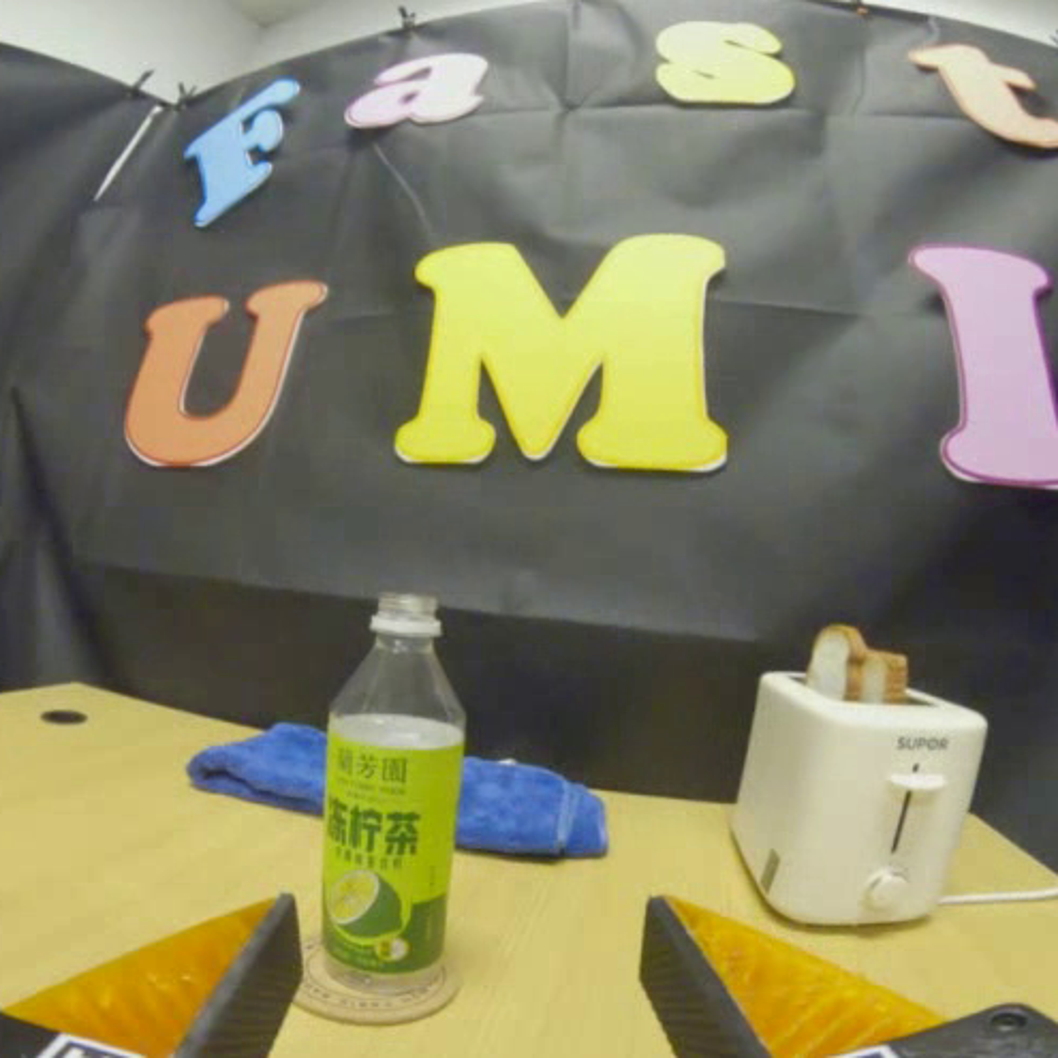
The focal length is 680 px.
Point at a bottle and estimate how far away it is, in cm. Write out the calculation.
Location: (392, 806)
Edges: (323, 803), (457, 815)
Apparent span = sqrt((457 - 323)^2 + (815 - 803)^2) = 135 px
Physical span ≈ 5.8 cm
Depth = focal length * physical span / apparent span = 680 * 5.8 / 135 = 29.2 cm
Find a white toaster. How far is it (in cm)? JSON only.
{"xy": [856, 796], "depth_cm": 35.3}
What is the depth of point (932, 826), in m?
0.33
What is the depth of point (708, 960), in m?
0.11
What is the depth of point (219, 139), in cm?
97.3
